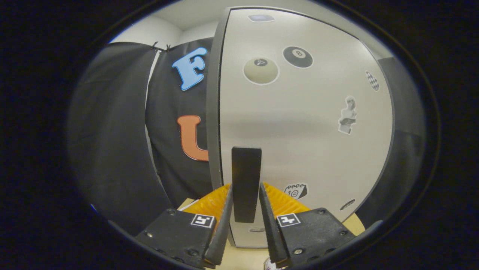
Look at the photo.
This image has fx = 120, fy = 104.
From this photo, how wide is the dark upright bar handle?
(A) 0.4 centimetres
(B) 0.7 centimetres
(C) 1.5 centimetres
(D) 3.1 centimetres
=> D
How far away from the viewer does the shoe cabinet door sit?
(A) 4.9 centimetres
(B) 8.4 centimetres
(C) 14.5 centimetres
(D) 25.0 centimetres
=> C
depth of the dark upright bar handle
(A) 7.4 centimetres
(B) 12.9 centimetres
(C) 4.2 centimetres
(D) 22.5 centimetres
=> B
